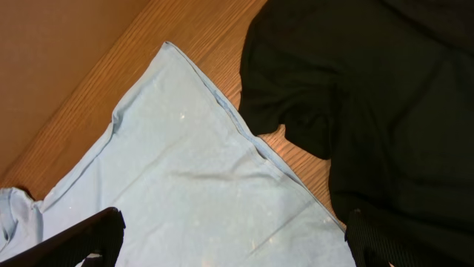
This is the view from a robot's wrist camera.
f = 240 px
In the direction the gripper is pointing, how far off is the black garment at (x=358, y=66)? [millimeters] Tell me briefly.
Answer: Roughly 291 millimetres.
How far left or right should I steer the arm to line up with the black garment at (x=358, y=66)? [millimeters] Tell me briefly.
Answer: Estimate: 180 millimetres to the right.
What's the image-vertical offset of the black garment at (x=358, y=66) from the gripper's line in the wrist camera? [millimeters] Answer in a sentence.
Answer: Jog 13 millimetres up.
